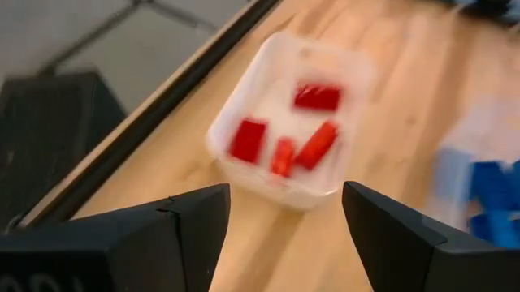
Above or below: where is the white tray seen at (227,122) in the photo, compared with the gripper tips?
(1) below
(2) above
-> 2
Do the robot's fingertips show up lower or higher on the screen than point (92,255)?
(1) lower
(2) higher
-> 2
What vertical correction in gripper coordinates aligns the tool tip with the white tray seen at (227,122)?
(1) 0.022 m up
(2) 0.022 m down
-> 2
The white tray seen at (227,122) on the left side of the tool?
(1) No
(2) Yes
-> 2
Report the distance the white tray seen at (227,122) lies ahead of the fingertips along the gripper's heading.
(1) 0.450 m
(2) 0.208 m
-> 2
